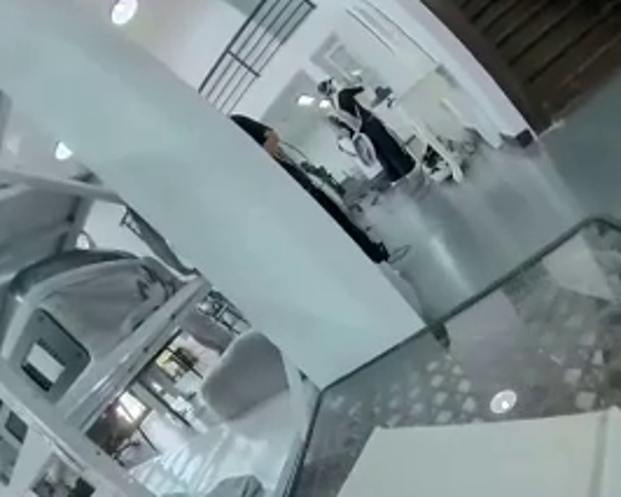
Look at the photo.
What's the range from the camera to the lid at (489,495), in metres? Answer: 0.221
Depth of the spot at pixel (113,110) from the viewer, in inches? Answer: 24.9
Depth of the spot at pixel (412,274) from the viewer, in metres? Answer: 2.011
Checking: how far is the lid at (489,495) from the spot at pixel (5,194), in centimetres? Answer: 87.0
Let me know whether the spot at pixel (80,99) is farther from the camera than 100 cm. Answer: No
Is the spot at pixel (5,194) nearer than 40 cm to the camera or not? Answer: No
